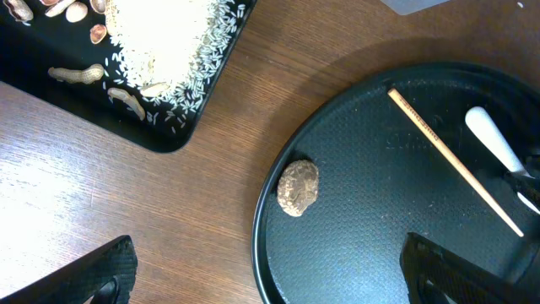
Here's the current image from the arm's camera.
- Camera distance of the spot at pixel (29, 31)? A rough figure will do. Don't use digits.
- Two hundred thirty-four millimetres
- Estimate the distance from the camera to the spot at pixel (470, 283). A rough figure will do. Don't use digits.
- Sixty-four millimetres
- please estimate depth for the spot at pixel (518, 187)
A rough figure will do. Don't use digits.
- Two hundred eighty-eight millimetres
- How far does the spot at pixel (496, 273) lie from the point of view of this shot? A rough figure will do. Don't use digits.
- Three hundred twenty-six millimetres
- How far into the scene is the spot at pixel (323, 135), counting from the camera? A rough figure will do. Don't use digits.
- Two hundred seventy-two millimetres
